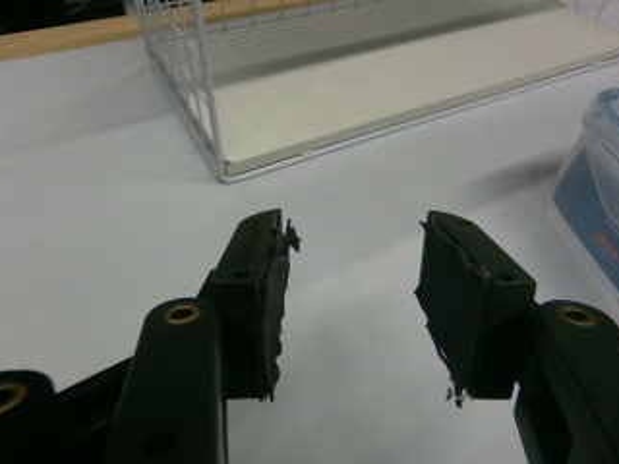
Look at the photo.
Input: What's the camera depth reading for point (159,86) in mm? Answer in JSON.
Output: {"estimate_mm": 312}
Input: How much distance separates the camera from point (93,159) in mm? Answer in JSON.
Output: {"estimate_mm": 258}
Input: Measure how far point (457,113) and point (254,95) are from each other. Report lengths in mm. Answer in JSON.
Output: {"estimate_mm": 147}
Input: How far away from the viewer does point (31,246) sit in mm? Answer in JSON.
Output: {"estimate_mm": 214}
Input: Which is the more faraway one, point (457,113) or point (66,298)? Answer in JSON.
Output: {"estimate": "point (457,113)"}
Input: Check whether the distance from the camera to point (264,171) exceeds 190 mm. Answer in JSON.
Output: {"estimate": true}
